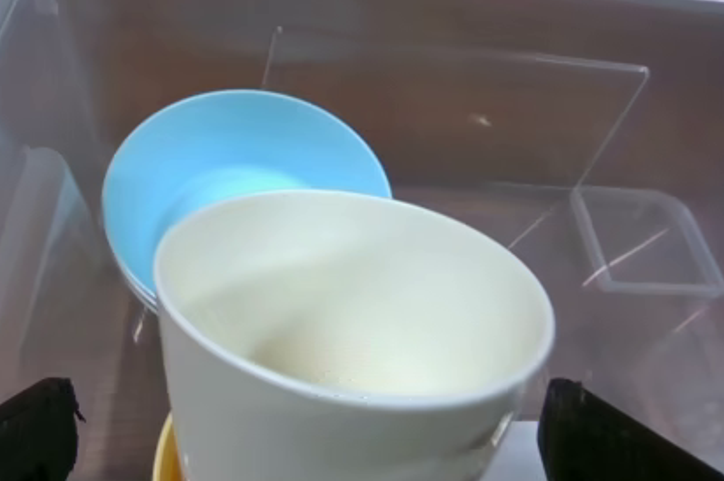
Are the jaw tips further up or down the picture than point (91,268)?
down
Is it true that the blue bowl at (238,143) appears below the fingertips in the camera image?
no
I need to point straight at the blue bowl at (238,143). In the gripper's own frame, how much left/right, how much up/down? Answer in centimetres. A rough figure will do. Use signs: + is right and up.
-4, -2
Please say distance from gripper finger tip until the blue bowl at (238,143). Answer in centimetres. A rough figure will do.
20
